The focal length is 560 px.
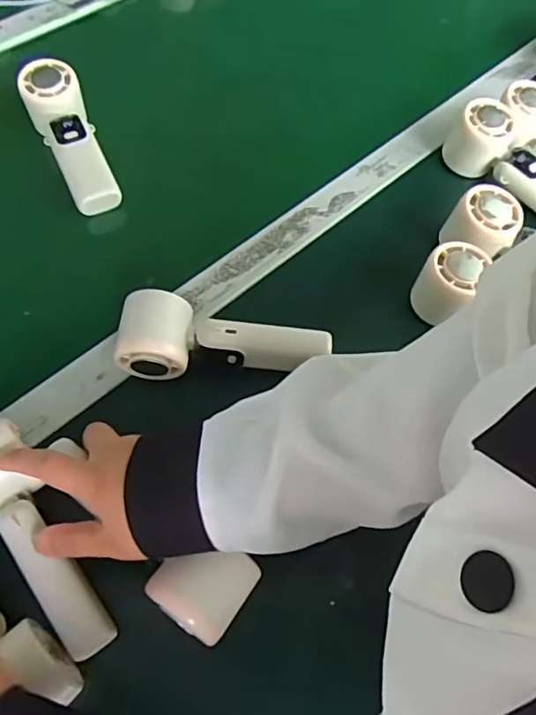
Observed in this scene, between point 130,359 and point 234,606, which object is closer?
point 234,606

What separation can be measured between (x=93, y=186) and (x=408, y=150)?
328 mm

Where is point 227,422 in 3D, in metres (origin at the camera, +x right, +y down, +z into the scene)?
(-0.025, 0.040, 0.343)

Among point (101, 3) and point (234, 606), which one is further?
point (101, 3)

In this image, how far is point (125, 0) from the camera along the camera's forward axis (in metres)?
0.709

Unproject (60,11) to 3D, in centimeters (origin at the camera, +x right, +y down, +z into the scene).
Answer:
(-25.5, -42.5, 68.7)

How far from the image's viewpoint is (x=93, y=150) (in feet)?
1.776

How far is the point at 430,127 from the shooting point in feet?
2.018

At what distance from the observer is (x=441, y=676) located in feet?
0.556

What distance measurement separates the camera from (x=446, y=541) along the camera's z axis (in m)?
0.203

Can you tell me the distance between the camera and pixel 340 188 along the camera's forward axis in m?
0.569

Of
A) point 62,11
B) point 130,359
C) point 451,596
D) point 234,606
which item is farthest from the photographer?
point 62,11

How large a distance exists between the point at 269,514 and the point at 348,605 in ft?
0.435

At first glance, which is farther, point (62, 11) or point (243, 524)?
point (62, 11)

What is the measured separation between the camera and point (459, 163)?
1.863ft

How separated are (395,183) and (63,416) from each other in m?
0.394

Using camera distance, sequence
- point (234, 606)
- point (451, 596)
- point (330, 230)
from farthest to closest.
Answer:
point (330, 230)
point (234, 606)
point (451, 596)

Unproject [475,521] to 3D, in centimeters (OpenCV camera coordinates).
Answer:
(7.2, 5.7, 19.3)

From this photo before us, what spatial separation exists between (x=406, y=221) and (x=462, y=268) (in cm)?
11.3

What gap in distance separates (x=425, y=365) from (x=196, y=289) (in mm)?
251

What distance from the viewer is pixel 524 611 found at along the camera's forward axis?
0.576 ft

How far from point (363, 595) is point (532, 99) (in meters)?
0.501

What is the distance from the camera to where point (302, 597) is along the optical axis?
38.9 cm
